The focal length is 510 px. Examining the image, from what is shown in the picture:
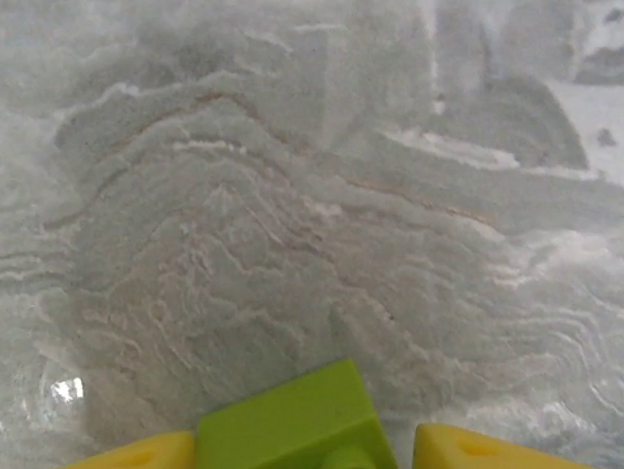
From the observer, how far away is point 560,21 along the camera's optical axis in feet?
0.282

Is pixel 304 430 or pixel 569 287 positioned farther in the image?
pixel 569 287

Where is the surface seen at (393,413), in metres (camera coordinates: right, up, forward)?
(0.016, -0.036, 0.102)

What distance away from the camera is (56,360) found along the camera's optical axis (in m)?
0.088

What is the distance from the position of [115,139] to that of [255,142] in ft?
0.072

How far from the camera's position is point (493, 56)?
86mm

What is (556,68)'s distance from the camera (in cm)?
8.8

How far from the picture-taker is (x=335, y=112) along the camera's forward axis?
0.276ft

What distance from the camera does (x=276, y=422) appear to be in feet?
0.278

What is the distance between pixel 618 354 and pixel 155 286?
9.5cm

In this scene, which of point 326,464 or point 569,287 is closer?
point 326,464

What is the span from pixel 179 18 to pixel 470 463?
7.8 cm

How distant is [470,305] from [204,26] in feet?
0.222

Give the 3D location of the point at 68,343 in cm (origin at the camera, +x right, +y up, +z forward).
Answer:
(-4.3, -1.9, 8.8)

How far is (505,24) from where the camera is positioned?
0.085 meters

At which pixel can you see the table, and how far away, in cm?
(272, 139), 8.4 cm

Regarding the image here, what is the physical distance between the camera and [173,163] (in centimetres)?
8.2
